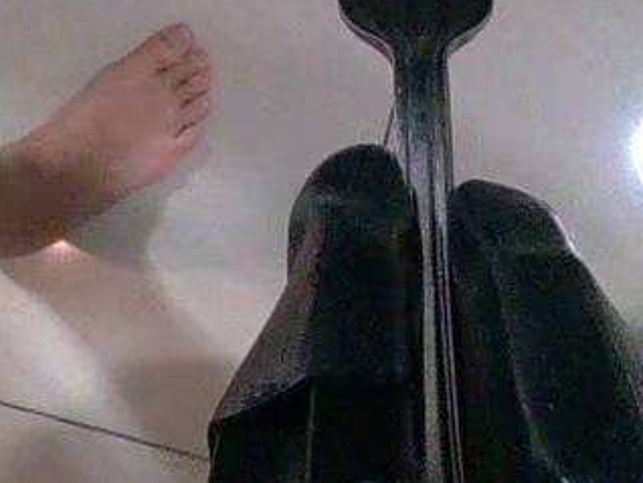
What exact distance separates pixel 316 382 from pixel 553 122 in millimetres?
648

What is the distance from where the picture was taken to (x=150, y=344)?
711 millimetres

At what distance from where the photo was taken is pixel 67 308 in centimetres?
71.1

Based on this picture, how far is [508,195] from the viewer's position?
0.088 meters

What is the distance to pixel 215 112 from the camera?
0.692 m

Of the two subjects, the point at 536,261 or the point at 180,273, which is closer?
the point at 536,261

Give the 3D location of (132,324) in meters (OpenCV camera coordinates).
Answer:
(-0.158, 0.068, 0.710)

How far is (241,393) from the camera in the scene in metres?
0.070

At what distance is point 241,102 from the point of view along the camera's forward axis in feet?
2.263

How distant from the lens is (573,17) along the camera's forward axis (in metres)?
0.664

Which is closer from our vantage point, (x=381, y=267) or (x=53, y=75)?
(x=381, y=267)

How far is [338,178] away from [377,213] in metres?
0.011

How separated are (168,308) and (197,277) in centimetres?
3.5

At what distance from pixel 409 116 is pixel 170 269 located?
61.3 cm

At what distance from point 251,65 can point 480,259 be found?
632 mm

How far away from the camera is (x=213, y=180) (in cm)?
69.7

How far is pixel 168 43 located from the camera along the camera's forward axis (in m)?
0.679

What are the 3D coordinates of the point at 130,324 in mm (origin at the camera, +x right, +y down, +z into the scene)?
(-159, 68, 711)

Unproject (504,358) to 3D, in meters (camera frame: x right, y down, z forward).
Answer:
(0.014, 0.009, 0.066)

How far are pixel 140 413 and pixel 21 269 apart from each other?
0.156 metres

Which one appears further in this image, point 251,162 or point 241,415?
point 251,162
